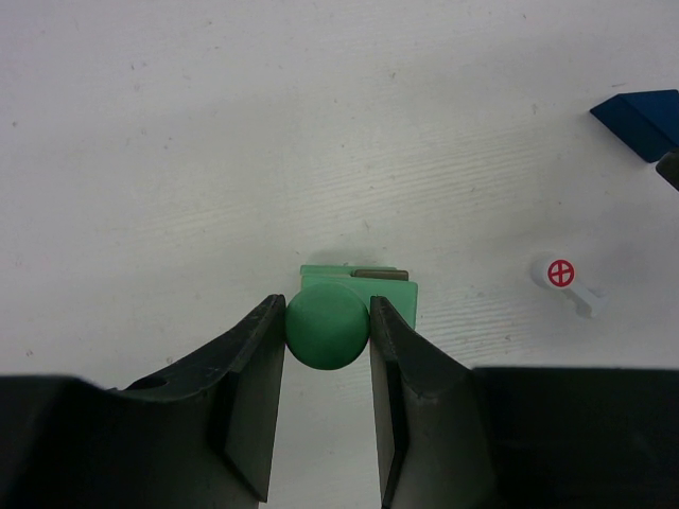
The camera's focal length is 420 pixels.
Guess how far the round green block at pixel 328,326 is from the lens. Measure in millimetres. 137 millimetres
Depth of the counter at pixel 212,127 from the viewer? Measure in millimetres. 274 millimetres
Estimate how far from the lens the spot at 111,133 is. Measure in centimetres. 27.1 centimetres
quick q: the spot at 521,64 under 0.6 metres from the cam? yes
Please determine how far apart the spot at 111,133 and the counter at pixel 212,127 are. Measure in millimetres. 67 millimetres
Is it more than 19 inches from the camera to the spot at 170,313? no
